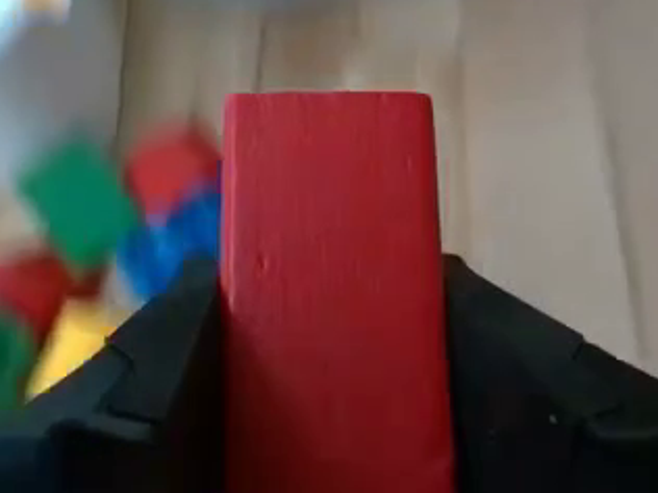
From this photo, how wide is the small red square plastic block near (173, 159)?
0.034 m
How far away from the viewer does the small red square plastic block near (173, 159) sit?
0.243 m
